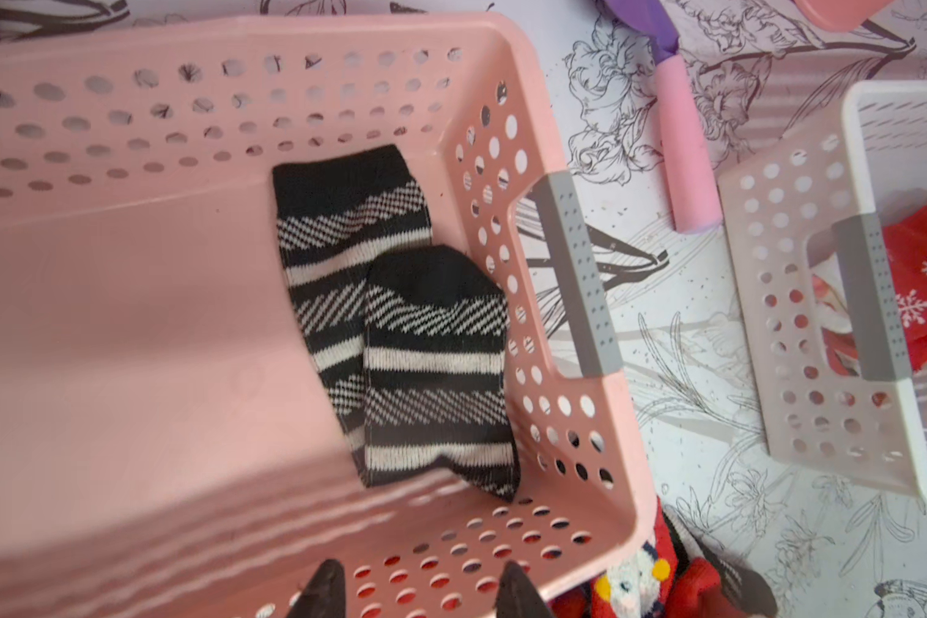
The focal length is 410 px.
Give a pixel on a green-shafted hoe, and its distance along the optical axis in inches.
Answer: Not in frame.
